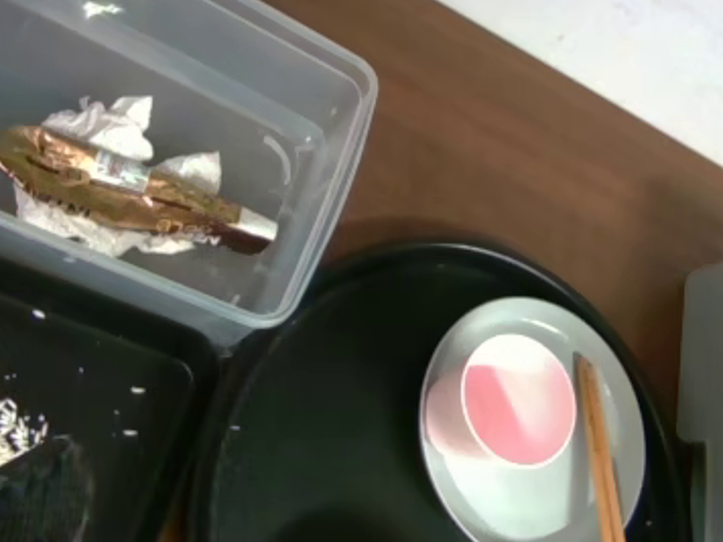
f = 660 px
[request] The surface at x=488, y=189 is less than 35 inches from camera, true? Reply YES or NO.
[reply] YES.
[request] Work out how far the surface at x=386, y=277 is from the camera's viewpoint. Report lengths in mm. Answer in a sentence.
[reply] The estimated depth of the surface at x=386, y=277 from the camera is 484 millimeters.
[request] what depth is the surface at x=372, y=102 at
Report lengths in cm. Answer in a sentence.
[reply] The range from the camera to the surface at x=372, y=102 is 39.3 centimeters.
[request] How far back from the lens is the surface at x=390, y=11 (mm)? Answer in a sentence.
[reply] The distance between the lens and the surface at x=390, y=11 is 575 millimeters.
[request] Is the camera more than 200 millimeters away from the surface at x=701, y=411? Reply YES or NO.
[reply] YES.
